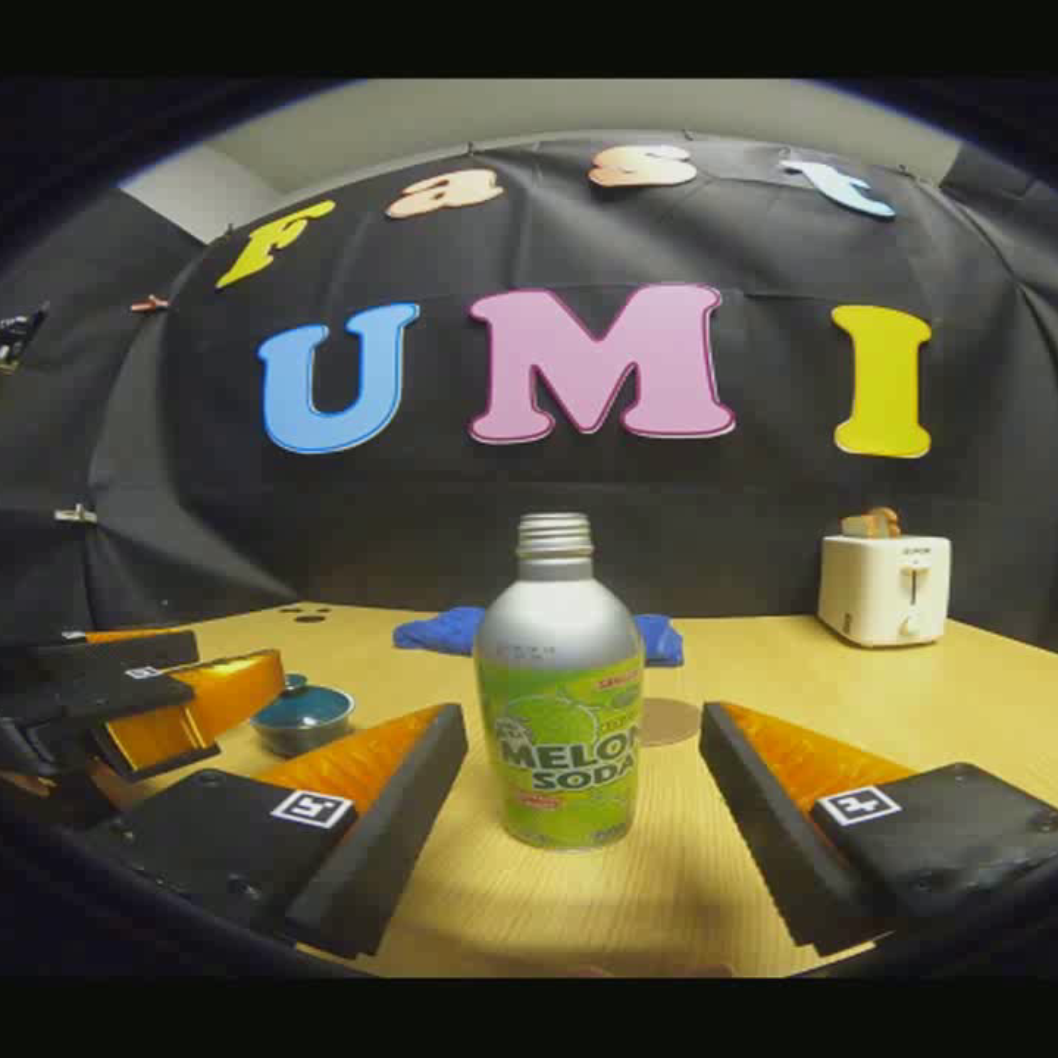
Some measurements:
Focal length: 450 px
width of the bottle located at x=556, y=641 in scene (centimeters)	6.2
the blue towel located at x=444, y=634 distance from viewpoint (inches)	20.2
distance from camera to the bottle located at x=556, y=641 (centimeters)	15.1
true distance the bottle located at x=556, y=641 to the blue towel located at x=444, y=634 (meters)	0.400
